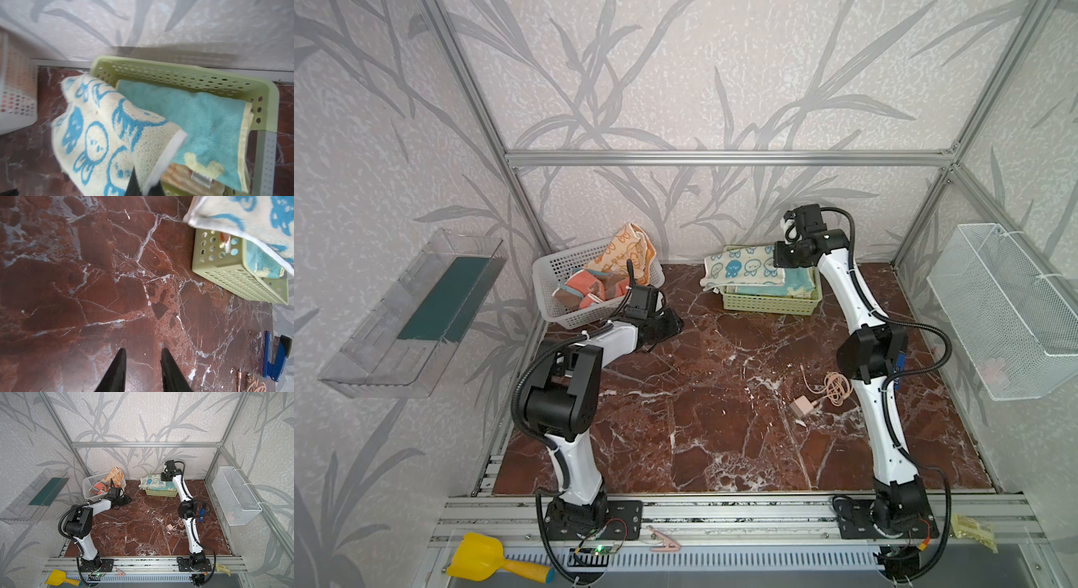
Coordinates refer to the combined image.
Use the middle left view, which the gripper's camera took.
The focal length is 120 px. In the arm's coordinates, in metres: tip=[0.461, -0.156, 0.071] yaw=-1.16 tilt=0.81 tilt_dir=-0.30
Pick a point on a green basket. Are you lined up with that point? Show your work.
Green basket: at (235, 278)
Going straight down, the gripper lands at: (114, 337)
Offset right in the image ≈ 0.186 m
Offset up in the image ≈ 0.073 m
Image right, in the arm's axes = (cos(yaw), sin(yaw)) = (cos(-1.16), sin(-1.16)) = (0.399, -0.917)
Image up, in the arm's axes = (-sin(yaw), cos(yaw)) = (0.917, 0.399)
Move = offset right · image right + offset up · image up = 0.186 · (0.399, -0.917) + 0.073 · (0.917, 0.399) = (0.141, -0.141) m
New position = tip + move = (0.461, -0.156) + (0.141, -0.141) = (0.602, -0.297) m
Distance to move = √(0.141² + (-0.141)²) = 0.199 m
Lined up (within 0.02 m)? 0.199 ≥ 0.02, so no
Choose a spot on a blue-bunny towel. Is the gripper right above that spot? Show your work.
Blue-bunny towel: at (264, 213)
Going straight down, the gripper lands at: (114, 337)
Offset right in the image ≈ 0.144 m
Offset up in the image ≈ 0.137 m
Image right, in the arm's axes = (cos(yaw), sin(yaw)) = (cos(-1.16), sin(-1.16)) = (0.399, -0.917)
Image up, in the arm's axes = (-sin(yaw), cos(yaw)) = (0.917, 0.399)
Move = offset right · image right + offset up · image up = 0.144 · (0.399, -0.917) + 0.137 · (0.917, 0.399) = (0.183, -0.077) m
New position = tip + move = (0.461, -0.156) + (0.183, -0.077) = (0.644, -0.233) m
Distance to move = √(0.183² + (-0.077)²) = 0.199 m
Lined up (within 0.02 m)? 0.199 ≥ 0.02, so no
